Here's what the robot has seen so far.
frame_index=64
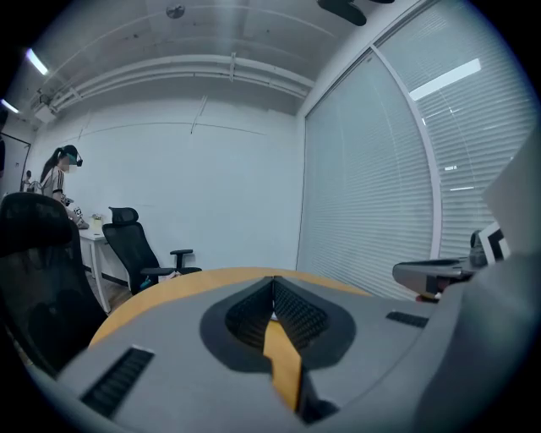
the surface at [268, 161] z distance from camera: 1.52 meters
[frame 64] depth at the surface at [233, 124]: 1.40 meters
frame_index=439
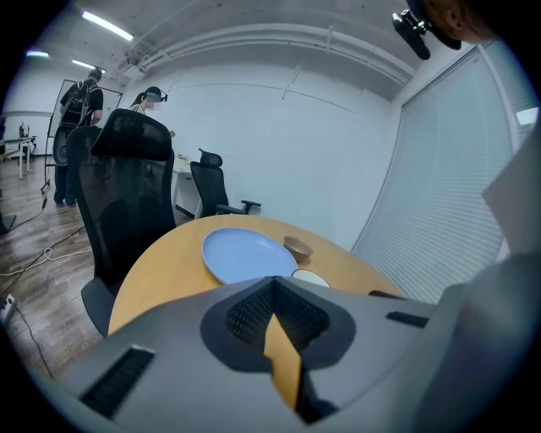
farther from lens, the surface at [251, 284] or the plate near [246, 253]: the plate near [246, 253]
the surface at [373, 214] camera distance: 1.03 meters
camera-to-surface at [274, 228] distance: 0.62 meters
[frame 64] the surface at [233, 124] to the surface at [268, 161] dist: 0.69 meters
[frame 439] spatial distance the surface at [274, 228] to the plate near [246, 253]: 0.30 meters
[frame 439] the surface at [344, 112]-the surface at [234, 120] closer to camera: the surface at [344, 112]
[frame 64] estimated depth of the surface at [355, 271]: 0.64 meters
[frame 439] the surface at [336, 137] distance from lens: 1.24 meters
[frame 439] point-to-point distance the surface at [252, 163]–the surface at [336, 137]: 1.03 meters
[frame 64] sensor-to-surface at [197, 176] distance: 1.27 meters
